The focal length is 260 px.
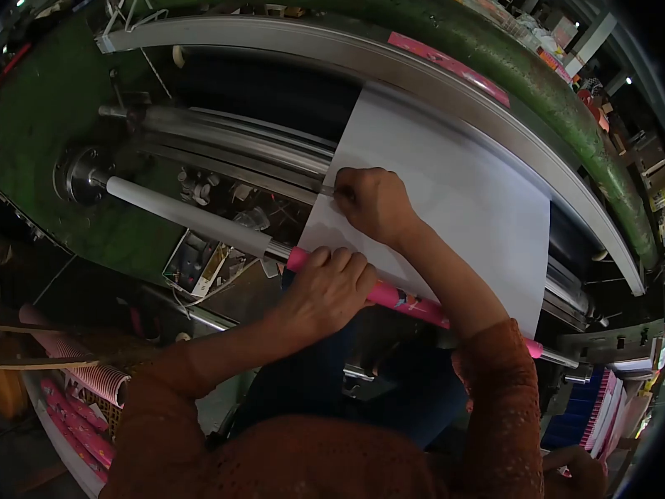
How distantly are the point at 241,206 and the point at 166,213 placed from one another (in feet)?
2.278

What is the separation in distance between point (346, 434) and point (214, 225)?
0.988ft

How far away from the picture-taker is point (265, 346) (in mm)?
260

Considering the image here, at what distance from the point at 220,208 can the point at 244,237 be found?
29.16 inches

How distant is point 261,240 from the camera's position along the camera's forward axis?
0.289 meters

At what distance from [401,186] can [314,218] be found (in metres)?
0.122

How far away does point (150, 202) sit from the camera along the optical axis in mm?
285

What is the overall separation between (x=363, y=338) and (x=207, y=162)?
2.571 ft

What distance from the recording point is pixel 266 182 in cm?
34.6

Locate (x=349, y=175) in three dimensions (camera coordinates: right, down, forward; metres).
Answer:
(0.021, -0.086, 0.289)

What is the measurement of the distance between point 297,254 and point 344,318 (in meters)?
0.090

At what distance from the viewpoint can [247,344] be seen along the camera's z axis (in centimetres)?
26.8

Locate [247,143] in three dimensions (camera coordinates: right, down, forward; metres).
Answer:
(-0.128, -0.166, 0.355)

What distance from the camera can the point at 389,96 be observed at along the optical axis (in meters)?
0.372

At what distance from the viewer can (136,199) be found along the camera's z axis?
0.281m

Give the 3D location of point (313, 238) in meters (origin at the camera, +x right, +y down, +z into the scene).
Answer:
(-0.024, -0.015, 0.335)

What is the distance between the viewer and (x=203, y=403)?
94.6 centimetres

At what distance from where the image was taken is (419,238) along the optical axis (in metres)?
0.256
